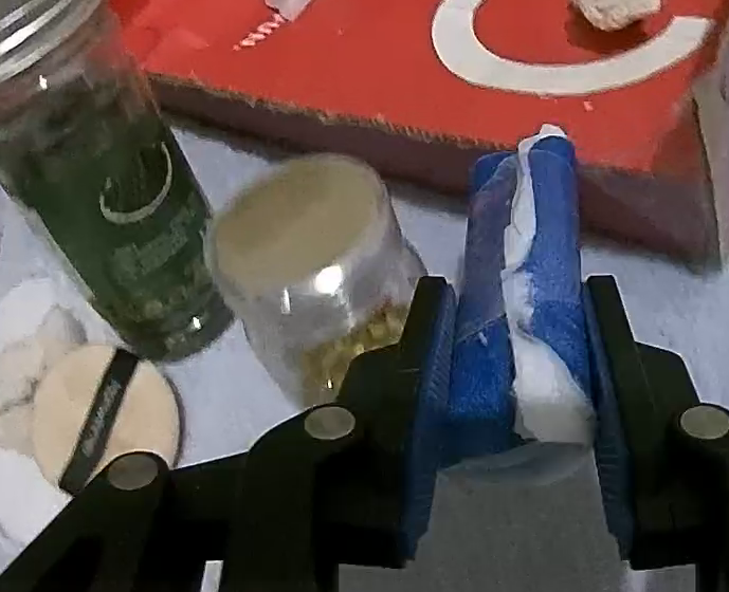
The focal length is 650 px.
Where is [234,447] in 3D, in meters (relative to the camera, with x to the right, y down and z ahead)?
(-0.041, 0.047, 0.195)

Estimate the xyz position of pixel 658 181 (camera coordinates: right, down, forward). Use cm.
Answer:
(7.2, -2.7, 14.6)

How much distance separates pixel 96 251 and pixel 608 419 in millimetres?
156

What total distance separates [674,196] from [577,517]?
0.277 ft

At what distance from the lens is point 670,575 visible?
0.427ft

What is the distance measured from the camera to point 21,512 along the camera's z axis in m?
0.204

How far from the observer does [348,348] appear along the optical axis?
0.133m

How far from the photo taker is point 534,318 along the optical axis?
3.93 inches

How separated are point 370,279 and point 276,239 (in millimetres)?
20

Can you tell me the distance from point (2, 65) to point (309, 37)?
0.212 meters

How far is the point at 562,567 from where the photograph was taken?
142 millimetres

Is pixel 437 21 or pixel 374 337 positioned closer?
pixel 374 337

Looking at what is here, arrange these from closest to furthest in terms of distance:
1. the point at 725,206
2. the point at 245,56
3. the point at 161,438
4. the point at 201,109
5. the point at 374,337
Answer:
1. the point at 374,337
2. the point at 725,206
3. the point at 161,438
4. the point at 201,109
5. the point at 245,56

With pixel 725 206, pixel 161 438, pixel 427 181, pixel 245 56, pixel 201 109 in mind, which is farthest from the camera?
pixel 245 56

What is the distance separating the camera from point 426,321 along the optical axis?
101 millimetres

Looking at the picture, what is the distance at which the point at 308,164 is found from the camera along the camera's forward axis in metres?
0.141

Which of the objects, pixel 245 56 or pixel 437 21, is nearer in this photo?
pixel 437 21

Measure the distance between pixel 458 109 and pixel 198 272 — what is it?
121 mm

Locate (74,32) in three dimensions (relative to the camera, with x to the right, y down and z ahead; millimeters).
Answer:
(-80, -63, 151)

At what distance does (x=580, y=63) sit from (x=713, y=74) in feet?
0.438

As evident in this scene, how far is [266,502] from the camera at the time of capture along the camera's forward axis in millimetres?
69

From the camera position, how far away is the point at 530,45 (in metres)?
0.263

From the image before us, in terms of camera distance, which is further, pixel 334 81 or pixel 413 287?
pixel 334 81
